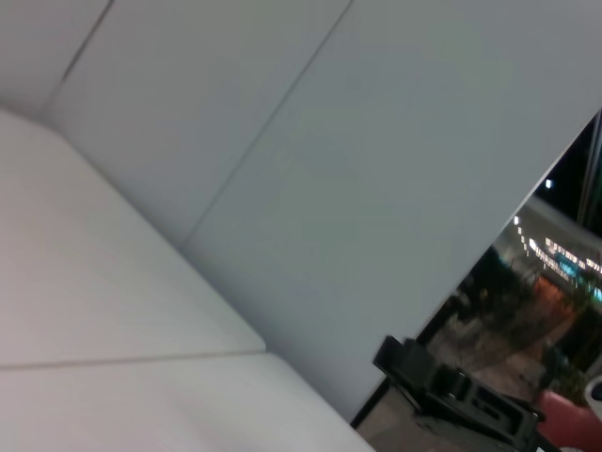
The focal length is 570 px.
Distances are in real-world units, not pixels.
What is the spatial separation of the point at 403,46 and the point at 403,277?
1.062 ft

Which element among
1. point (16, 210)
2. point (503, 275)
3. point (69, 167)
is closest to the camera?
point (16, 210)

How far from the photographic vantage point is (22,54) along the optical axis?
2.987 ft

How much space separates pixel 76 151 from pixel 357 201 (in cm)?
52.5

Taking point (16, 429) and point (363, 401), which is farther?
point (363, 401)

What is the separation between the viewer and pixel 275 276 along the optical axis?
867mm

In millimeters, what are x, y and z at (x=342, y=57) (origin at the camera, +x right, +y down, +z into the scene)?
(70, -250, 841)

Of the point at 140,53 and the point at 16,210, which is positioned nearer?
the point at 16,210

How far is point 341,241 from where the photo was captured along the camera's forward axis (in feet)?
2.724

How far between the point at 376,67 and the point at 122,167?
1.509 ft

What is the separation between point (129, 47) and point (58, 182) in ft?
0.899

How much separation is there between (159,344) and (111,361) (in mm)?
89

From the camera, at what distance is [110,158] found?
0.995 m

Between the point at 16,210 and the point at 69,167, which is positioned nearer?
the point at 16,210

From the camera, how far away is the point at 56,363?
1.541 ft

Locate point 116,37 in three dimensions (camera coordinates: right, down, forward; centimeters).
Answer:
(-30.3, -32.5, 98.2)

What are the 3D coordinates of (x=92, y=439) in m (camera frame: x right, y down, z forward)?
(-0.146, 0.152, 0.417)

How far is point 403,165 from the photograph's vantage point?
80.3 cm

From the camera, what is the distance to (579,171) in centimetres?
324.1

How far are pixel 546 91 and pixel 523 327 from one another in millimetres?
2260

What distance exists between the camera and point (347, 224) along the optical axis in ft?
2.718

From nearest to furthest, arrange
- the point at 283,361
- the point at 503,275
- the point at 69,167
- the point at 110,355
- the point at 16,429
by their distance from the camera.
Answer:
the point at 16,429 < the point at 110,355 < the point at 283,361 < the point at 69,167 < the point at 503,275

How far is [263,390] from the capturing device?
0.675 metres
